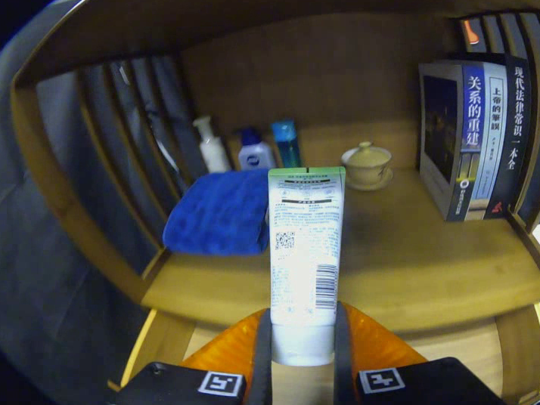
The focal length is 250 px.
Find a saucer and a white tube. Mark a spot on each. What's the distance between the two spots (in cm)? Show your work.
Saucer: pixel (370, 187), depth ≈ 40.8 cm
White tube: pixel (305, 247), depth ≈ 11.9 cm
Difference across the image ≈ 13.1 cm
Depth difference = 40.8 - 11.9 = 28.9 cm
Distance = sqrt(difference across the image^2 + depth difference^2) = sqrt(13.1^2 + 28.9^2) = 31.7 cm
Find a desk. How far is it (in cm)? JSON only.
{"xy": [418, 270], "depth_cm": 26.5}
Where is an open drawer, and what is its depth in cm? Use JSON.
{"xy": [463, 353], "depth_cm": 21.9}
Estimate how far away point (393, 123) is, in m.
0.411
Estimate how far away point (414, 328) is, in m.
0.206
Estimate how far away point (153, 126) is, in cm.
32.0
